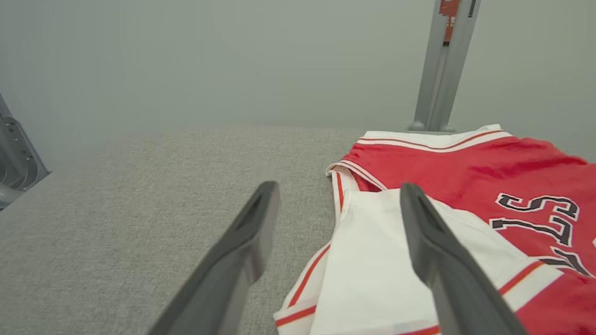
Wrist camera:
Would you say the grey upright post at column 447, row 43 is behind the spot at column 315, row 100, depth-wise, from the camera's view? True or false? False.
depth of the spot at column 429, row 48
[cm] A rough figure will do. Approx. 59 centimetres.
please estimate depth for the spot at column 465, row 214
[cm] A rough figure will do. Approx. 21 centimetres.
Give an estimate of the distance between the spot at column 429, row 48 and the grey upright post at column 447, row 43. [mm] Approx. 37 millimetres.
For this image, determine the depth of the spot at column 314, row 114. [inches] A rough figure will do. Approx. 27 inches.
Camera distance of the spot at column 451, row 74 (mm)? Approx. 602 millimetres.
